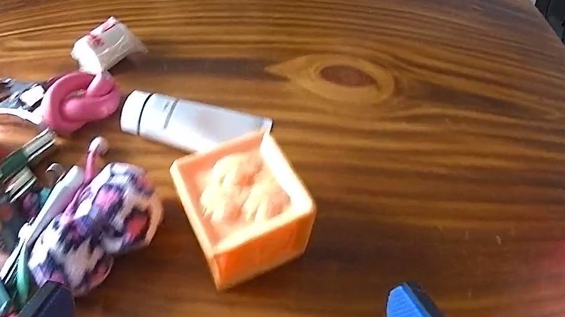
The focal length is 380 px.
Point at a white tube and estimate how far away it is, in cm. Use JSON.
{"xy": [191, 126], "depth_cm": 24.5}
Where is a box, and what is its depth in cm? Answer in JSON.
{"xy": [248, 250], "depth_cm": 17.1}
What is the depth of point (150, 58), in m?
0.32
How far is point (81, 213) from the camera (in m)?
0.19
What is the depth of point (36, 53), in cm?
34.6
